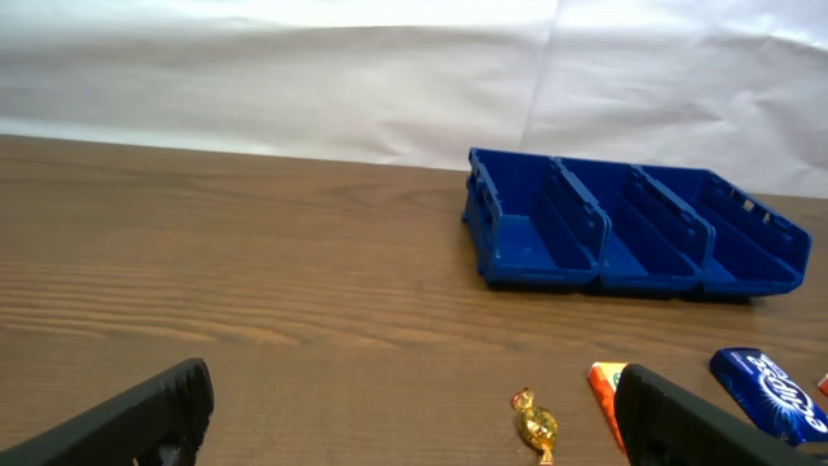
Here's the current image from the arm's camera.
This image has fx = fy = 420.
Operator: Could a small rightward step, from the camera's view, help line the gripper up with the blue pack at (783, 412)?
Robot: yes
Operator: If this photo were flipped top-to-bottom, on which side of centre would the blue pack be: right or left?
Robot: right
